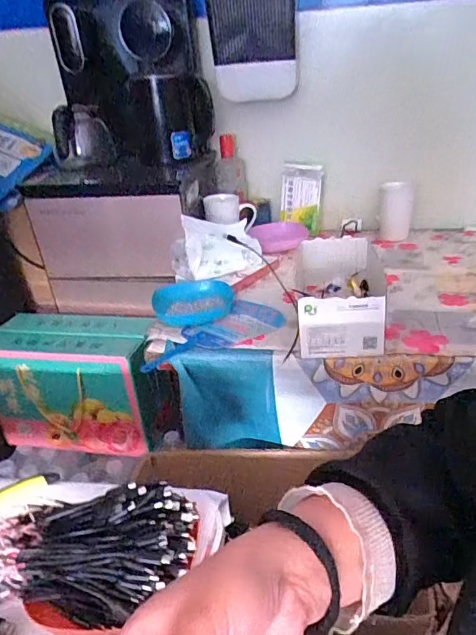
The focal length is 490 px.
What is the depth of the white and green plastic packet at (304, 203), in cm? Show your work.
Endpoints: (319, 164), (311, 235)
Real size ≈ 17.0 cm
Apparent size = sqrt((319 - 311)^2 + (235 - 164)^2) = 71 px
Depth = focal length * real size / apparent size = 490 * 17.0 / 71 = 117.3 cm
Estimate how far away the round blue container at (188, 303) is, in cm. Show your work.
Endpoints: (152, 307), (234, 297)
Real size ≈ 14.8 cm
Apparent size = sqrt((234 - 152)^2 + (307 - 297)^2) = 83 px
Depth = focal length * real size / apparent size = 490 * 14.8 / 83 = 87.4 cm
